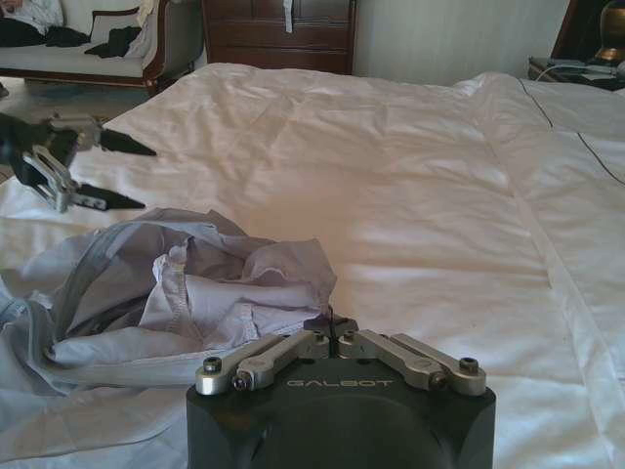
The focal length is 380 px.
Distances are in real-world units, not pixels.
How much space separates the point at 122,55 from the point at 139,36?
0.711 feet

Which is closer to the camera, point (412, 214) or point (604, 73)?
point (412, 214)

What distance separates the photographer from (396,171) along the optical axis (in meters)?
0.833

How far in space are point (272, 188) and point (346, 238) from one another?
0.214 metres

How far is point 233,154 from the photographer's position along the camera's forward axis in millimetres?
882

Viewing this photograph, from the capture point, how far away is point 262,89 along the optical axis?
4.518ft

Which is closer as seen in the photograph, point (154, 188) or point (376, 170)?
point (154, 188)

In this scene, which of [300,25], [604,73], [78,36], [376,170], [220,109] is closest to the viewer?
[376,170]

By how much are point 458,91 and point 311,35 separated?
1.723 m

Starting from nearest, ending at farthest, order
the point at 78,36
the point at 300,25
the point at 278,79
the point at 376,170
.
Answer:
the point at 376,170, the point at 278,79, the point at 300,25, the point at 78,36

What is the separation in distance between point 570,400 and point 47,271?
0.654 meters

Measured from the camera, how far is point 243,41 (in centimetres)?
292.5

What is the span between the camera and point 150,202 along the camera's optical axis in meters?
0.709

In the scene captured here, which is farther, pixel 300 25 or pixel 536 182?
pixel 300 25

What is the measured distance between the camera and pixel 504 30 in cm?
302.5

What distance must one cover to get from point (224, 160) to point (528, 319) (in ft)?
2.156

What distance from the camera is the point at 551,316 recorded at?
1.582ft

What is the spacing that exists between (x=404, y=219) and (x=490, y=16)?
3.142 m

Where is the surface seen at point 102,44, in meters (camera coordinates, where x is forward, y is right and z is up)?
(3.255, -1.771, 1.656)

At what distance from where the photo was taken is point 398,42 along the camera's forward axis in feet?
10.492

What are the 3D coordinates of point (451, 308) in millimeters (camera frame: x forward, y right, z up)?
(496, 186, -93)

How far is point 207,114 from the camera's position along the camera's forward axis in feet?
3.706

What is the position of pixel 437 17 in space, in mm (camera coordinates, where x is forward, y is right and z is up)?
(3049, 1042, 1769)
